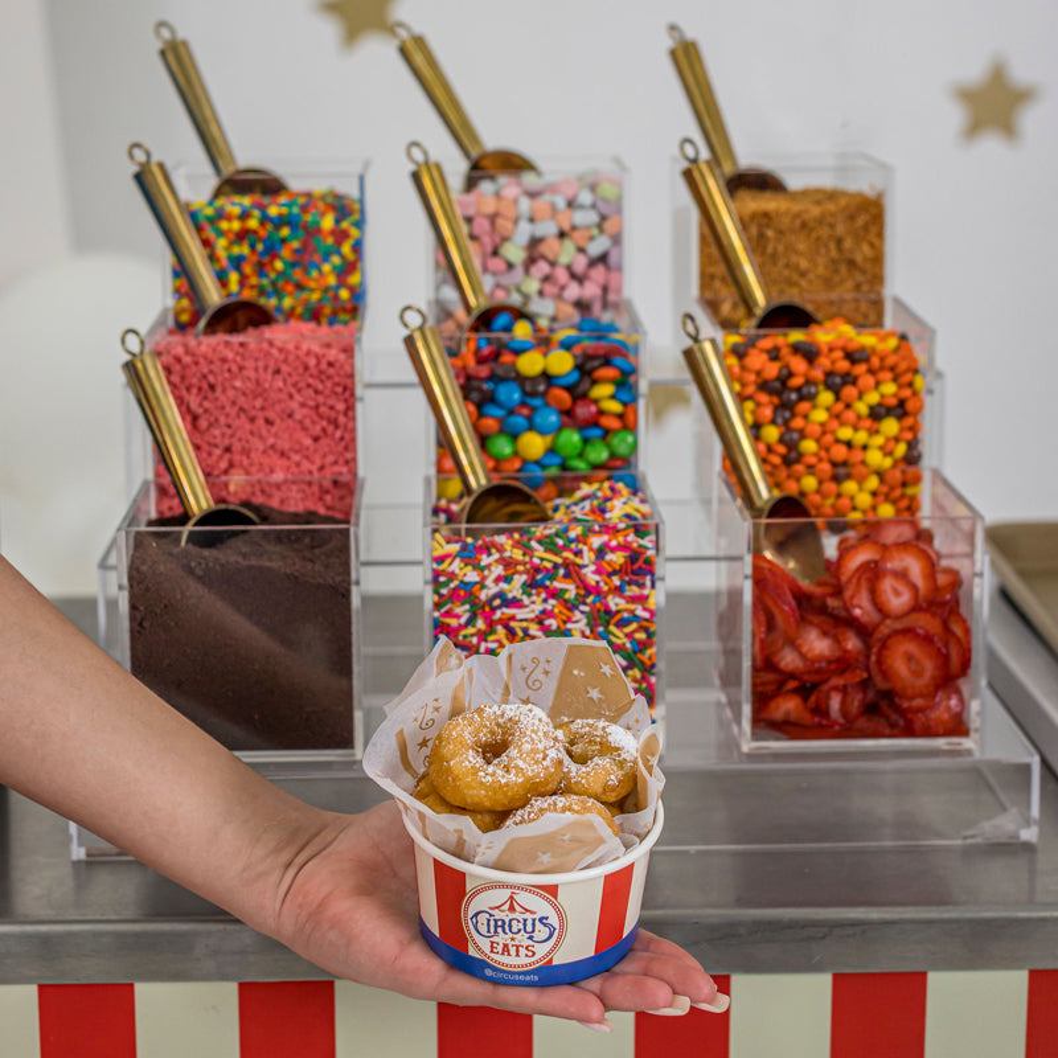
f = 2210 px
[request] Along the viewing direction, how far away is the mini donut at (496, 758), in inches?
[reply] 34.5 inches
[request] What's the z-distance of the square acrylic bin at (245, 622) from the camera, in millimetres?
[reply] 1017 millimetres
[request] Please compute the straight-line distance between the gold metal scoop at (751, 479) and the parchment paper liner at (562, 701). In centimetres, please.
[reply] 21.5 centimetres
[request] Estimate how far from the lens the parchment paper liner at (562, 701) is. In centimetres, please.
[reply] 93.1 centimetres
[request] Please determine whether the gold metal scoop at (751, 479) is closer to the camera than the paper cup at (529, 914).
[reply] no
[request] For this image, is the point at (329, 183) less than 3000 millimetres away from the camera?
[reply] yes
